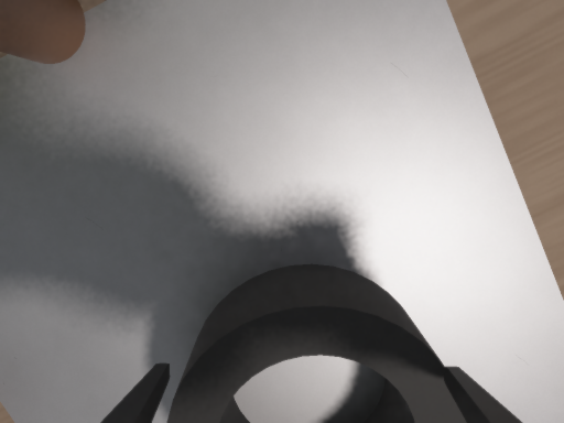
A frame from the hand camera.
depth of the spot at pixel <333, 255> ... 20 cm.
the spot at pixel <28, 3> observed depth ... 14 cm.
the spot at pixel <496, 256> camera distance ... 20 cm.
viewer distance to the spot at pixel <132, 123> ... 18 cm.
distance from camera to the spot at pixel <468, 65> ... 18 cm.
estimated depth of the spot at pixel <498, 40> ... 18 cm.
